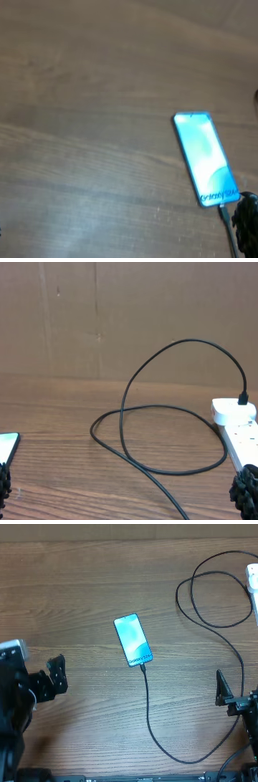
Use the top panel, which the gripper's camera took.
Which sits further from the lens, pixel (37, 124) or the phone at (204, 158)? Farther: the phone at (204, 158)
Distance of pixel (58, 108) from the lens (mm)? Somewhere near 354 millimeters.
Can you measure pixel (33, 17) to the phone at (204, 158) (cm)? Around 39.4 centimeters, point to point.
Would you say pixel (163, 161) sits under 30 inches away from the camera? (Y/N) Y
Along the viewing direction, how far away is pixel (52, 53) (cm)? I'd say 39.5 centimeters.
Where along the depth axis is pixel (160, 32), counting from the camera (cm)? Close to 51.6 centimeters.
